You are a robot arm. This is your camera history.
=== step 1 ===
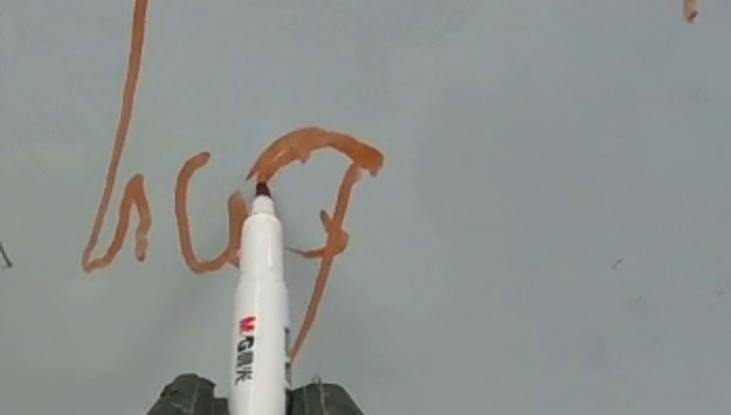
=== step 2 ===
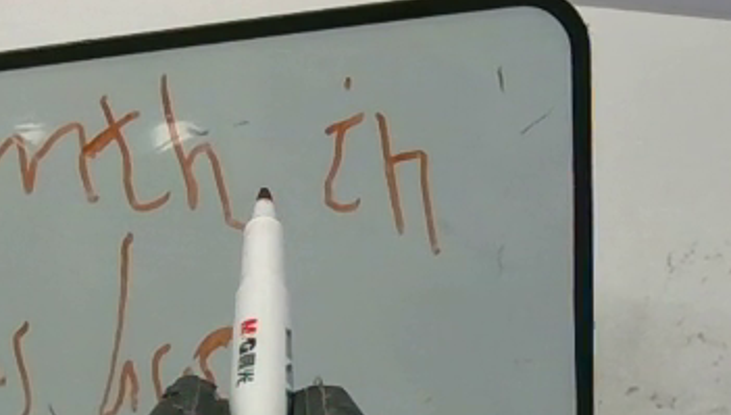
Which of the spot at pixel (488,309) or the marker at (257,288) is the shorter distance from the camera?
The marker at (257,288)
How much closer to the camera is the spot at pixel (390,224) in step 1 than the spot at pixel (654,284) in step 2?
27.1 centimetres
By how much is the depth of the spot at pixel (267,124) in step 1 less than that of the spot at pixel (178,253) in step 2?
11.1 centimetres
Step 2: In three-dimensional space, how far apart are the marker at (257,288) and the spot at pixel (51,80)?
15.7 centimetres
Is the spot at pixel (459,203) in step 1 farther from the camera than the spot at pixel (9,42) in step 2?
No
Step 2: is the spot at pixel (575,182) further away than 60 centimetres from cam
No
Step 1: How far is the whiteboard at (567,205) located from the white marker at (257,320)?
7.9 centimetres
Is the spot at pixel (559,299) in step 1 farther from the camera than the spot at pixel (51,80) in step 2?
No
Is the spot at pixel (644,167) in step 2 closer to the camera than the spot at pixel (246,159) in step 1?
No
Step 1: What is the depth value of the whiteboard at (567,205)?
19.6 centimetres
